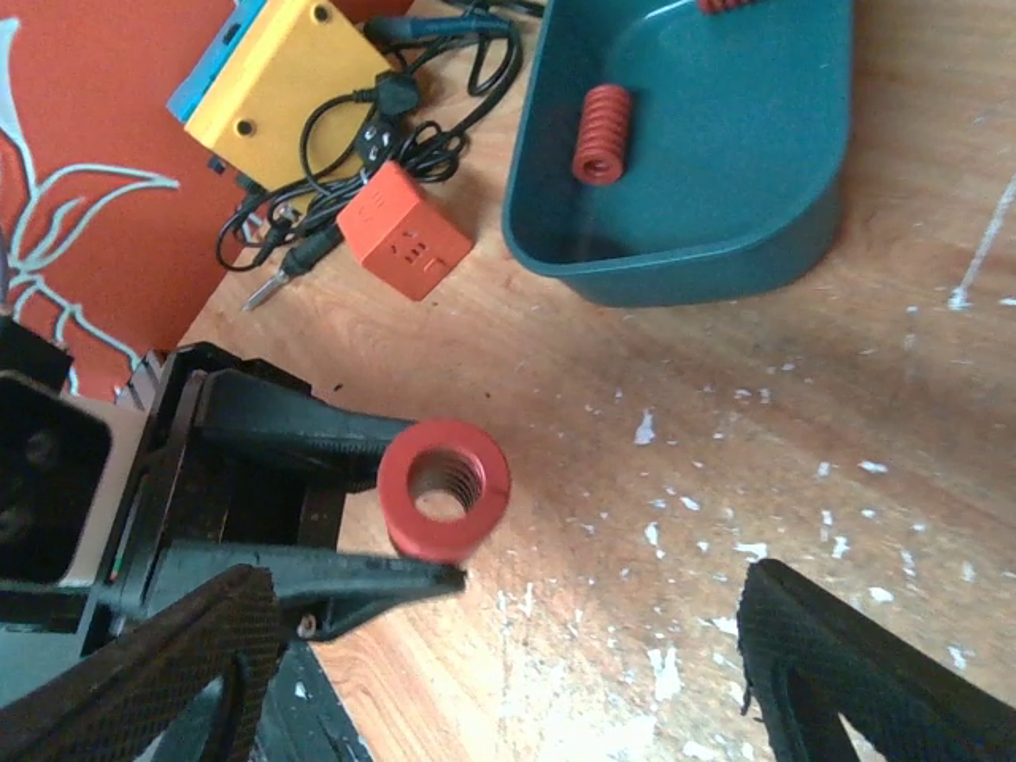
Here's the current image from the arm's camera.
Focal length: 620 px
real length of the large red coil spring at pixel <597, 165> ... 6.0 centimetres
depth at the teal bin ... 32.8 centimetres
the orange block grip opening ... 7.9 centimetres
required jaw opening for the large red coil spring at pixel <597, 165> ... 2.8 centimetres
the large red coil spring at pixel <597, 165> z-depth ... 37.6 centimetres
